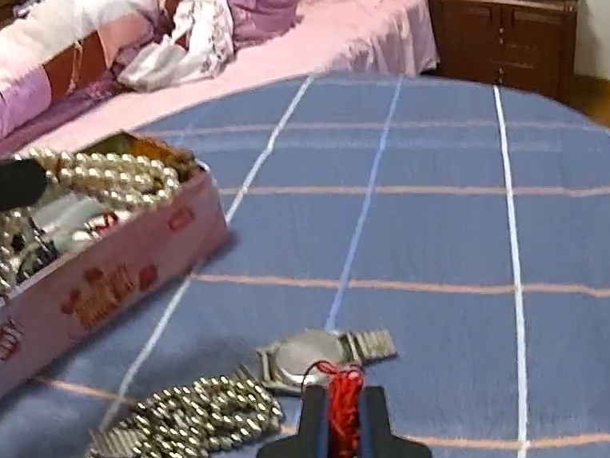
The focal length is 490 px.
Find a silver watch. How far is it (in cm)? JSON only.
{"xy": [287, 360], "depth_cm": 21.7}
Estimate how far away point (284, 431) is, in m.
0.198
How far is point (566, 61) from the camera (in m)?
1.445
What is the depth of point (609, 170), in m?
0.297
